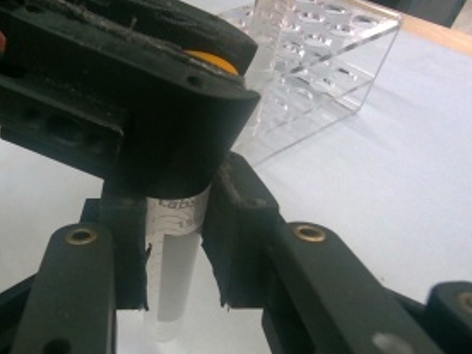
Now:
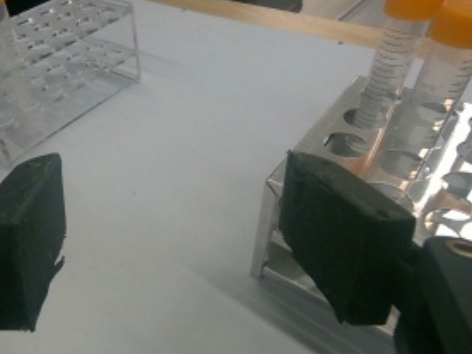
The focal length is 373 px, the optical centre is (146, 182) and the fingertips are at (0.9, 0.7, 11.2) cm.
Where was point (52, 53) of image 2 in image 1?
[301, 68]
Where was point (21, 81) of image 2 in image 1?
[260, 93]
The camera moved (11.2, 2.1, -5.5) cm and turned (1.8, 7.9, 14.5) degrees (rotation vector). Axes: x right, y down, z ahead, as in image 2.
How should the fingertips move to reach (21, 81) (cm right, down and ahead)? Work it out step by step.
In image 1: (260, 93)
Lens distortion: small
With the camera's turn undone = (260, 93) rotated by (-1.8, -7.9, -14.5) degrees = (182, 89)
Parallax in x = 182 - 21 = 161 px
Pixels from centre = 182 - 146 = 36 px
Depth = (focal length * move right - pixels from centre * move ahead) / parallax = (373 * 11.2 - 36 * (-5.5)) / 161 = (4177.6 - (-198)) / 161 = 4375.6 / 161 = 27.2 cm
Right of the camera = (x - centre x) * depth / focal length = (21 - 146) * 27.2 / 373 = -9.1 cm
Down from the camera = (y - centre y) * depth / focal length = (81 - 182) * 27.2 / 373 = -7.4 cm
Offset = (right, down, depth) - fingertips = (-9.1, -7.4, 27.2) - (0.9, 0.7, 11.2) = (-10.0, -8.1, 16.0) cm
Between the fingers? no
